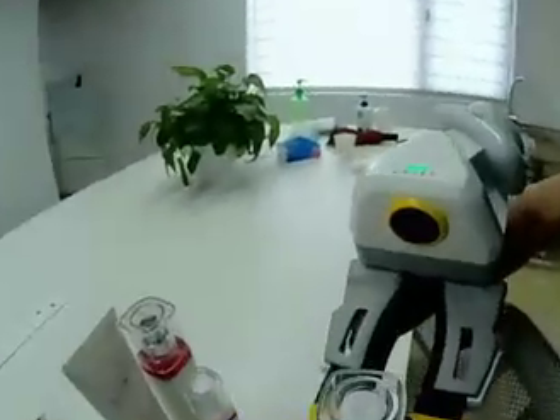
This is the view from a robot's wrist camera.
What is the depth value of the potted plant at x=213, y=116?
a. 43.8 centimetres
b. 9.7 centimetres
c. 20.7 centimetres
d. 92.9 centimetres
d
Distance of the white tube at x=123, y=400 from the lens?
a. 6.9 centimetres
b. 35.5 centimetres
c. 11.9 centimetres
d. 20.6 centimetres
d
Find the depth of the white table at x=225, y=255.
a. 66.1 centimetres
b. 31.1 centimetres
a
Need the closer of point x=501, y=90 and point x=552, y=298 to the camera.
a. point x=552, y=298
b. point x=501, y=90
a
